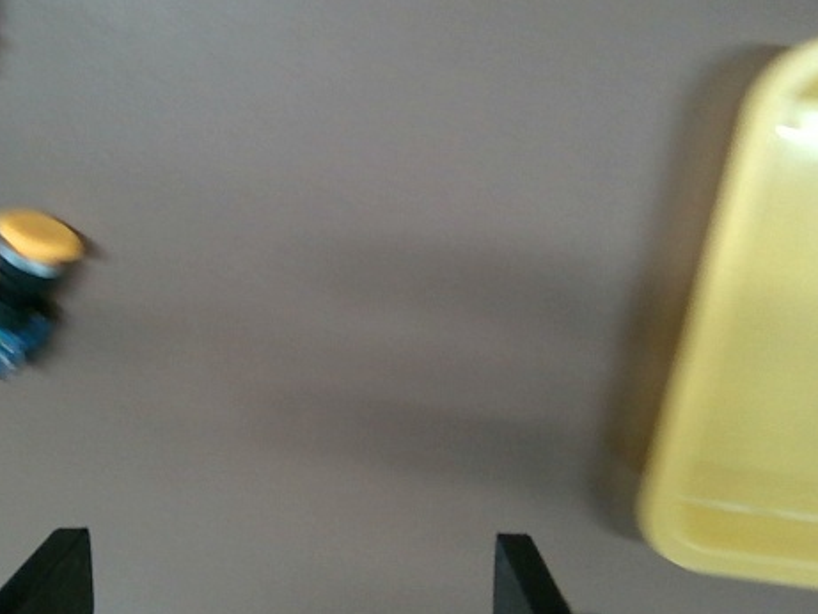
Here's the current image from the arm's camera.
Work out how much the end effector should move sideways and vertically to point at the yellow button at (34,233).
(A) 13.8 centimeters left; 7.1 centimeters up
(B) 13.8 centimeters right; 7.1 centimeters up
(C) 13.8 centimeters right; 7.1 centimeters down
(D) 13.8 centimeters left; 7.1 centimeters down
=> A
Tell the distance of the fingers tips to the yellow tray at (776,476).
(A) 32.1 centimeters
(B) 16.1 centimeters
=> A
how far do the fingers have to go forward to get to the yellow button at (34,233)
(A) 58.8 centimeters
(B) 17.9 centimeters
(C) 106.5 centimeters
(D) 32.4 centimeters
=> B
